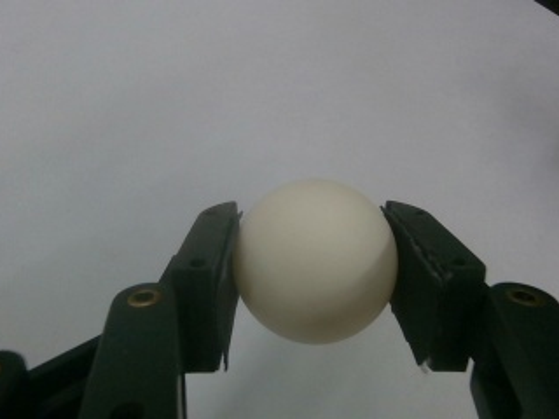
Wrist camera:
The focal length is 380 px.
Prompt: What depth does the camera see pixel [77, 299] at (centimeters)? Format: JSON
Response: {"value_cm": 17.1}

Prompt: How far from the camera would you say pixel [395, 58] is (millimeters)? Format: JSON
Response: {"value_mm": 307}

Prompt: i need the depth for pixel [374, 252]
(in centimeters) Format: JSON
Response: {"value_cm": 7.1}

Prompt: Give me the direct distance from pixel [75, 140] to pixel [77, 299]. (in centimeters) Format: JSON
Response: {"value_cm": 9.1}

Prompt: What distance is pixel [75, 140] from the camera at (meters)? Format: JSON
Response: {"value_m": 0.210}

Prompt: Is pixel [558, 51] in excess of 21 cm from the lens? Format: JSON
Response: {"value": true}

